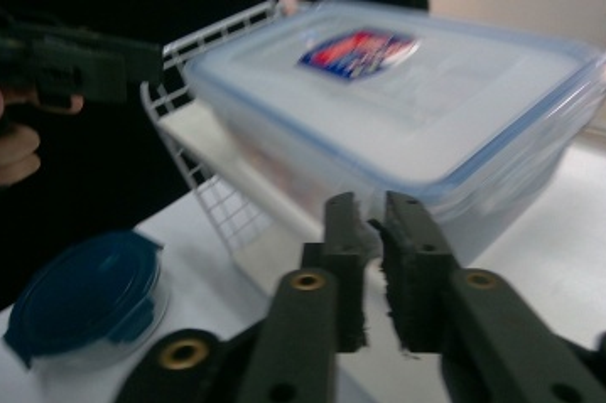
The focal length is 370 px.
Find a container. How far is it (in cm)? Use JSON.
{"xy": [91, 304], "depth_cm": 36.4}
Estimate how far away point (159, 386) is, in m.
0.05
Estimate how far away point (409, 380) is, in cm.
31.1
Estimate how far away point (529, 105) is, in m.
0.15
